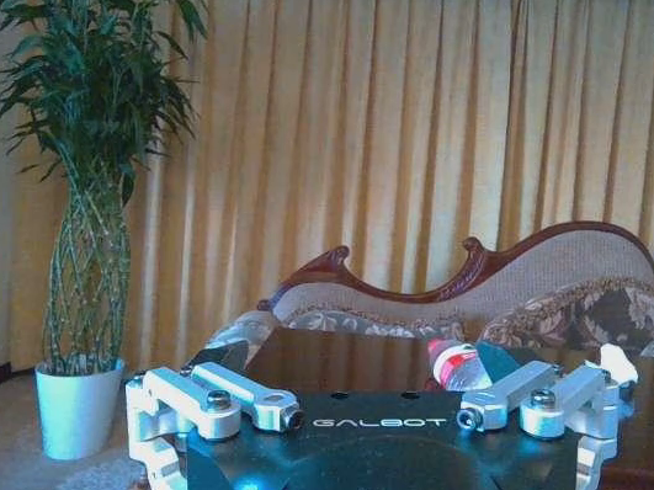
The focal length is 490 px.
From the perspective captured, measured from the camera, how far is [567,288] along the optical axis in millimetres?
1839

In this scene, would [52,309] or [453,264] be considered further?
[453,264]

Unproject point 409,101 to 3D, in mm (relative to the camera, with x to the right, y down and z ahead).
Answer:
(441, -765, 2560)

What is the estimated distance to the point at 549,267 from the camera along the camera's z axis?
2.00 m

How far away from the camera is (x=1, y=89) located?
8.050 ft

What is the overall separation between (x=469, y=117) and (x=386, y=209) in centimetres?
66.1

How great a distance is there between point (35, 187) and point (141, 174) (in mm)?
575

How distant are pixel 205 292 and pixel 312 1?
5.463 ft

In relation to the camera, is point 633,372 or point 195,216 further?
point 195,216

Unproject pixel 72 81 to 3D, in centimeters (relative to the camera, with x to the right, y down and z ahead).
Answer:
(-93.8, -60.2, 179.0)

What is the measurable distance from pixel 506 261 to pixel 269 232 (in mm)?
1234

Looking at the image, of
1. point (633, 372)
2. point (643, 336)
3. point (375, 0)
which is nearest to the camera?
point (633, 372)

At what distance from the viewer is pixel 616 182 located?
2560 mm

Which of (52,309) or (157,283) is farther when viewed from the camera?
(157,283)

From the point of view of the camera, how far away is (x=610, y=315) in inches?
69.33

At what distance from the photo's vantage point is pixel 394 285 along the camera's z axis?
2.61 metres

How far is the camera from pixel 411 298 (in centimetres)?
207.2

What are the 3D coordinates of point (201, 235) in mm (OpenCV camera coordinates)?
(-680, -52, 2653)

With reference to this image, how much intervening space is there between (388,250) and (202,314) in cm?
107.2

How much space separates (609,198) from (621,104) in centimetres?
51.2

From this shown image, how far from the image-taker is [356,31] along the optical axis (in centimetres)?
255.4

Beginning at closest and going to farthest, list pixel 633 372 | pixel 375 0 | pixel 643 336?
pixel 633 372 → pixel 643 336 → pixel 375 0

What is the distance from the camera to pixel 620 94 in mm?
2536
